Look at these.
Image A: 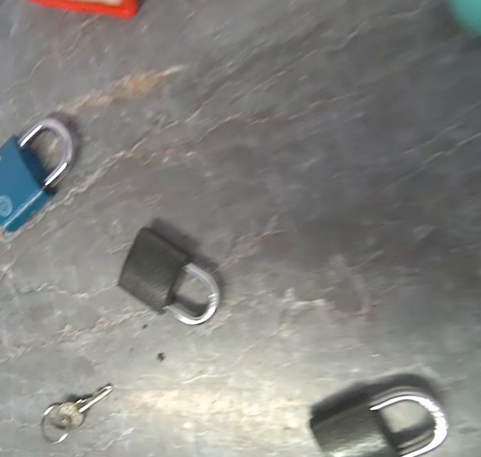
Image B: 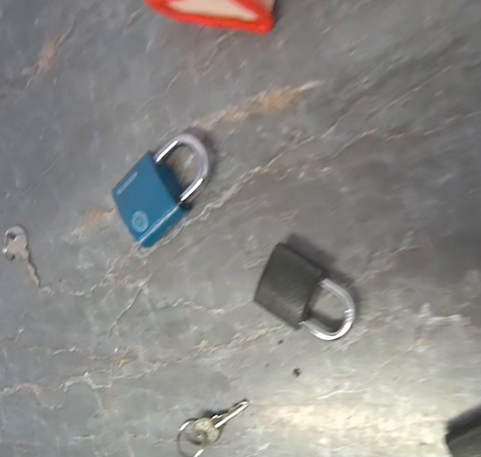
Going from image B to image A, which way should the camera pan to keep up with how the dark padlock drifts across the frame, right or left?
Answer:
left
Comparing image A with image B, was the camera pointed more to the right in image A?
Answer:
yes
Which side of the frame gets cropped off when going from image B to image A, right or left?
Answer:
left
